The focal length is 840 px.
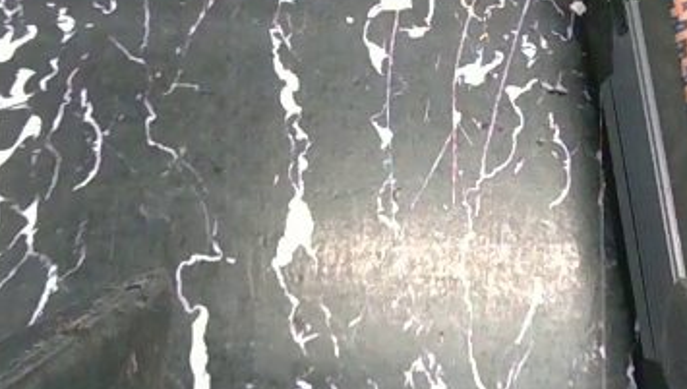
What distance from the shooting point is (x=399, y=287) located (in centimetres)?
33.5

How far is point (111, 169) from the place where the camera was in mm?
340

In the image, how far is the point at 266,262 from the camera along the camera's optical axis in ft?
1.100

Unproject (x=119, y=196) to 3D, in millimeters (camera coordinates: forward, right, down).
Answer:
(338, -87, 1)

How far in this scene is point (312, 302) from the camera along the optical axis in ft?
1.092

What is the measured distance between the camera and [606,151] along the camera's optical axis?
0.346m

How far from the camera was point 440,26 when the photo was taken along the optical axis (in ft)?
1.158

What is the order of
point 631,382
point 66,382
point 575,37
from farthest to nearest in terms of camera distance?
point 575,37 > point 631,382 > point 66,382

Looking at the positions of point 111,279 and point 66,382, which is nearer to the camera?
point 66,382

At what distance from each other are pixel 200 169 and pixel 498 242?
0.405ft

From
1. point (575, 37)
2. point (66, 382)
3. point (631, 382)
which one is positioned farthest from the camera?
point (575, 37)

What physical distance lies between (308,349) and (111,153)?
0.109 m

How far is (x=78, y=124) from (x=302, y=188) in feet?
0.301

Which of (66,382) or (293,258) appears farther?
(293,258)

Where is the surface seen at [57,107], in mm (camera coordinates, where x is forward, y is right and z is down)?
(343, -112, -34)

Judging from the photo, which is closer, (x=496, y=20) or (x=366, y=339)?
(x=366, y=339)

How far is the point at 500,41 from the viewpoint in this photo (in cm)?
35.2

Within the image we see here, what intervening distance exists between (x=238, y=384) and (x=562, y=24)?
200mm

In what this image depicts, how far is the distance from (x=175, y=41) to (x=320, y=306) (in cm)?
12.3

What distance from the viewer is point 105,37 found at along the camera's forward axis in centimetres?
34.8

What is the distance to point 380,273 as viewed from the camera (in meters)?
0.335

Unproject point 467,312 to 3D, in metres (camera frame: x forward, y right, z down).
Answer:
(0.334, 0.050, 0.048)

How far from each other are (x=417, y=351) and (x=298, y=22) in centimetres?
14.3
